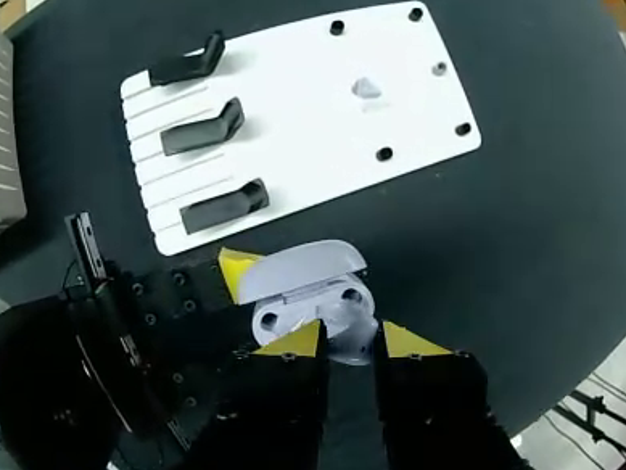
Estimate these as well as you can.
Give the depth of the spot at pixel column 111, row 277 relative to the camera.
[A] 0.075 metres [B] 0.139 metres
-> [B]
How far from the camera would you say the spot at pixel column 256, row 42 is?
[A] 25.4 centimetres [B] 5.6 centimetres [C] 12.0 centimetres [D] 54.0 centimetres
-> [A]
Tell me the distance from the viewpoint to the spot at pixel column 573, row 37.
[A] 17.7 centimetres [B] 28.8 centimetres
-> [B]
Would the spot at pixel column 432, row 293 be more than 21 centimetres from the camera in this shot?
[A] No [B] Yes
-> [B]
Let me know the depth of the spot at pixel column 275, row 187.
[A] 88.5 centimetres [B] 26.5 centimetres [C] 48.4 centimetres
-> [B]
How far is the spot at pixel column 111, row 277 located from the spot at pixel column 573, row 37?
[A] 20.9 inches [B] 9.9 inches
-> [A]
